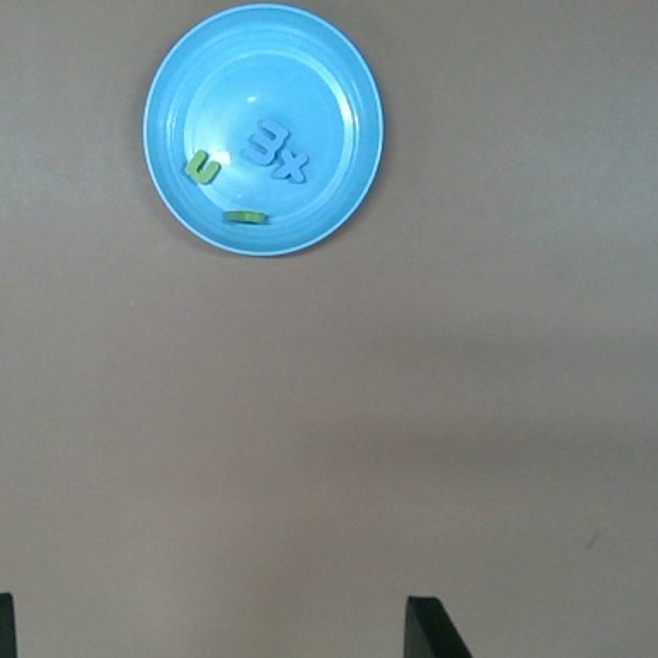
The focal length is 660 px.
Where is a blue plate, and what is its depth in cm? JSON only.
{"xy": [263, 116], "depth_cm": 56.2}
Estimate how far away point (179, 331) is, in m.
0.610
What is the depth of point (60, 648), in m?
0.687
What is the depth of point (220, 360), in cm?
61.5
